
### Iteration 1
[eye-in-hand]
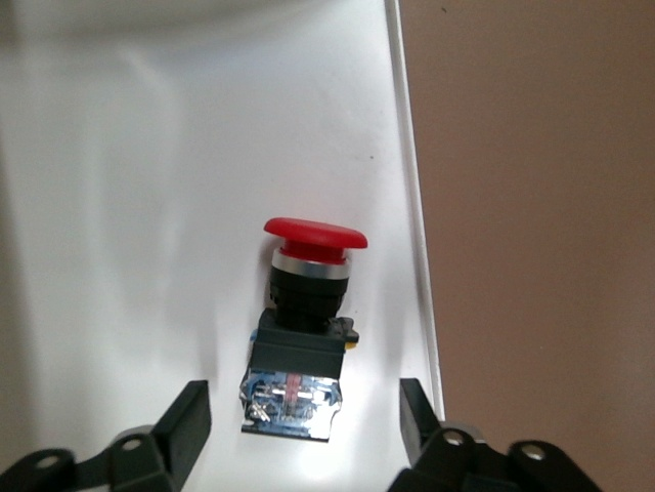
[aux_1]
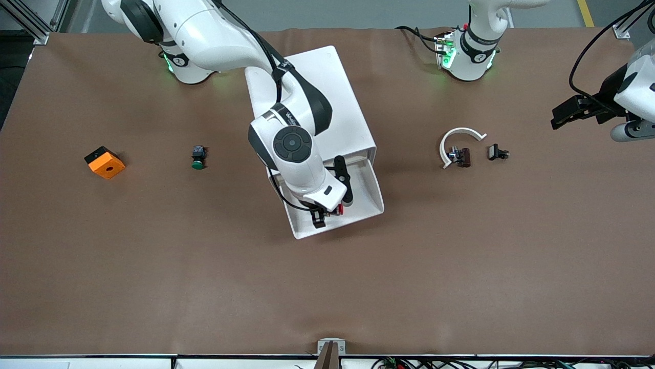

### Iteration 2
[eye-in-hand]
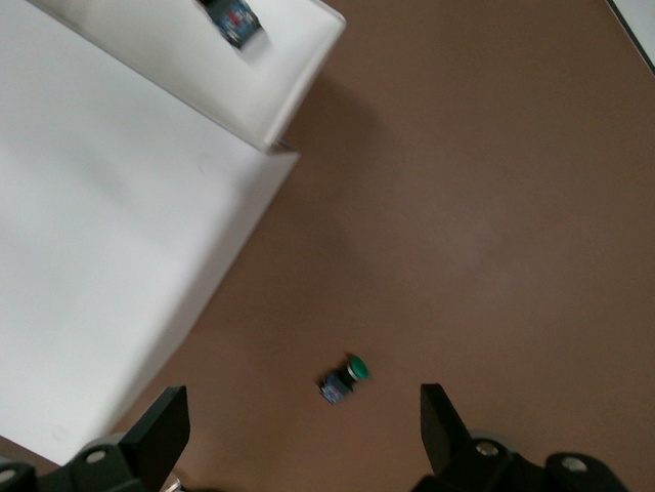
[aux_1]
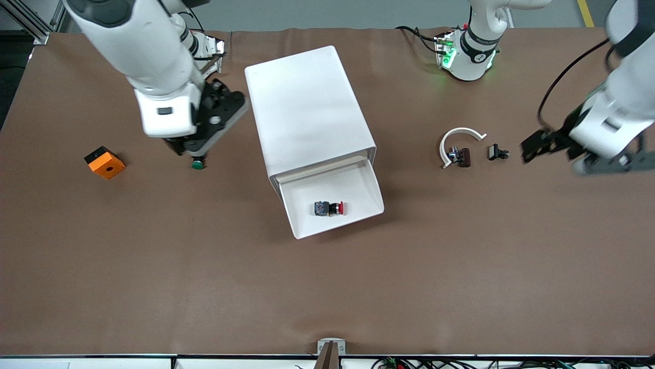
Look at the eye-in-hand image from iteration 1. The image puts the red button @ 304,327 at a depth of 15 cm.
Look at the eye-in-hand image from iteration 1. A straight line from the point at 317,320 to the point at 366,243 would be 4 cm long.
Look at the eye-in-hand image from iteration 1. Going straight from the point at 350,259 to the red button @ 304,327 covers 4 cm.
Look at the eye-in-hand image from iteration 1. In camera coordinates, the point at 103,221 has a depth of 16 cm.
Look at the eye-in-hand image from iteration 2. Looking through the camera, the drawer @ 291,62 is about 41 cm away.
